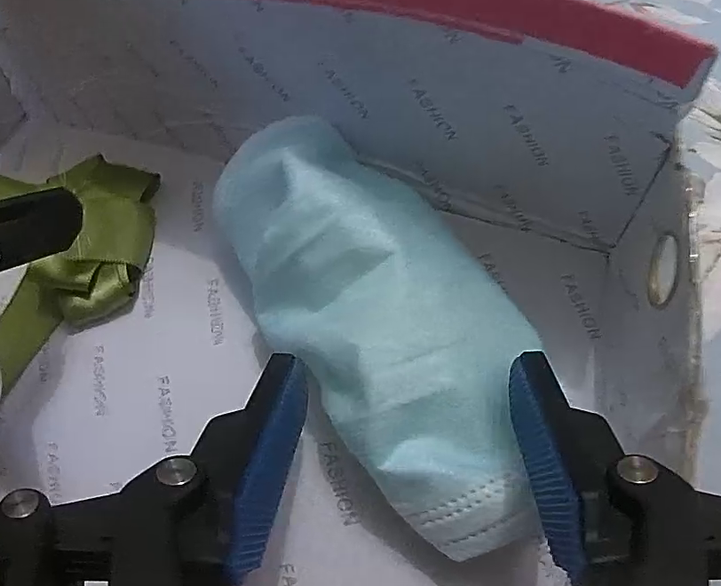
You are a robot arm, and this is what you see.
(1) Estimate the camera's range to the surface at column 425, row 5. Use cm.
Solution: about 11.0cm
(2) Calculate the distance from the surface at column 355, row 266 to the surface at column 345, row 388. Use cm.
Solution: about 2.9cm
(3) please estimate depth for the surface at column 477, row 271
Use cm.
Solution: about 13.7cm
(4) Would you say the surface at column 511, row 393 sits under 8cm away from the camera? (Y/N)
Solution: N
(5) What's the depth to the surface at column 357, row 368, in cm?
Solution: about 12.2cm
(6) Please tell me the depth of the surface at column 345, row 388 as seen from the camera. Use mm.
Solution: about 125mm
